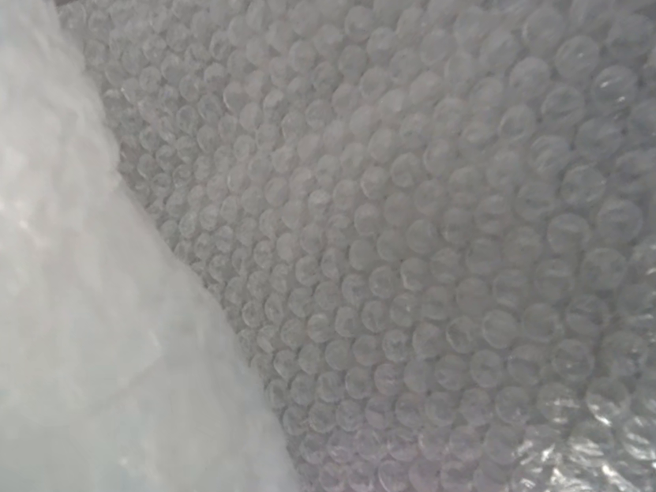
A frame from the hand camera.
The picture puts the surface at column 521, row 80 at a depth of 0.146 m.
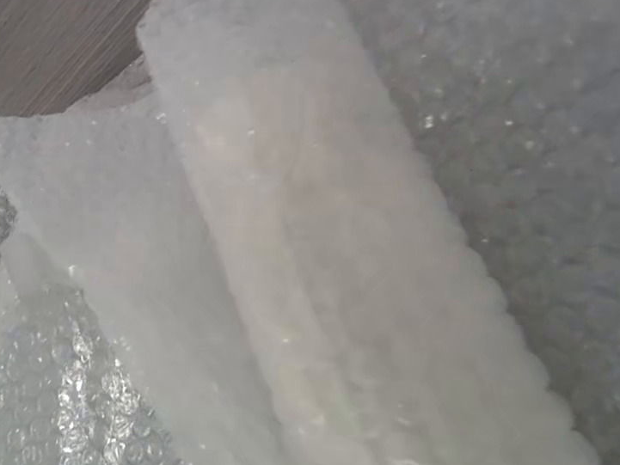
The picture puts the surface at column 86, row 36 at a depth of 0.308 m.
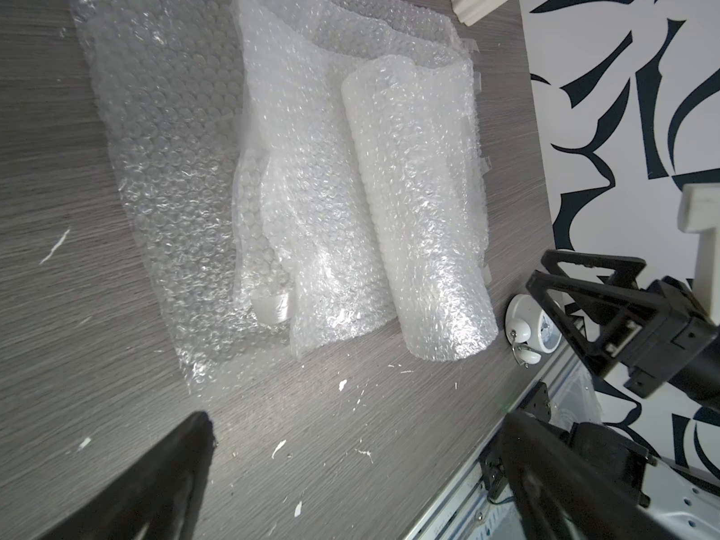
The picture puts the surface at column 278, row 24 at a depth of 0.249 m.
